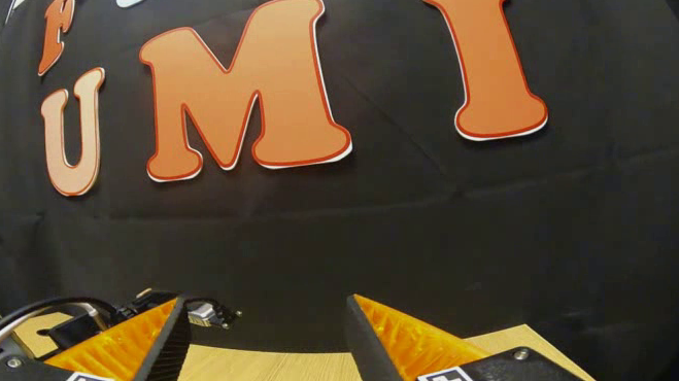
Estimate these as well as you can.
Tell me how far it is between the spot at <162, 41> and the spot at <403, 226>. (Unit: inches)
21.5
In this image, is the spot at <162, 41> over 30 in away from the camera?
No.
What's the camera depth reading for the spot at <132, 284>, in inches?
21.0
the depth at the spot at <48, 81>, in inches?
22.8
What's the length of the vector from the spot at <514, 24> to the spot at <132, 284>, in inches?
33.0
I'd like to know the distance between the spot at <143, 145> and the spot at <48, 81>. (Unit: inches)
18.8
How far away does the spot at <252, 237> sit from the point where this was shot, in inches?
19.0
